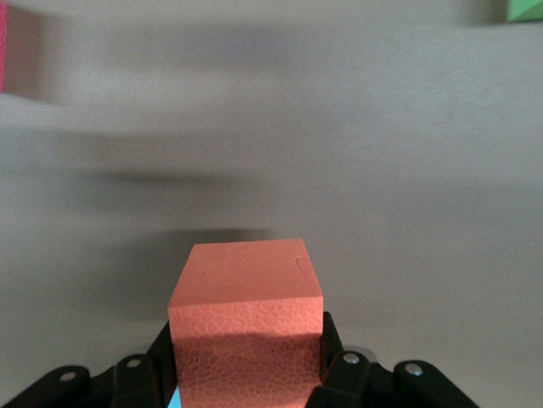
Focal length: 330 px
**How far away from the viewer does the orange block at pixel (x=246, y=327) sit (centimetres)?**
About 11.9 centimetres.

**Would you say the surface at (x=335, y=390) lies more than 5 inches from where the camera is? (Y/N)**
N.

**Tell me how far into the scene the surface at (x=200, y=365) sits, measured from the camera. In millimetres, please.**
About 121 millimetres.

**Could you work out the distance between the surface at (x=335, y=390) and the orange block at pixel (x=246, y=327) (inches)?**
About 1.6 inches.

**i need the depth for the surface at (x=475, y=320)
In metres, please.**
About 0.255 metres.

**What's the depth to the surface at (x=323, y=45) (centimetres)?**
About 22.0 centimetres.

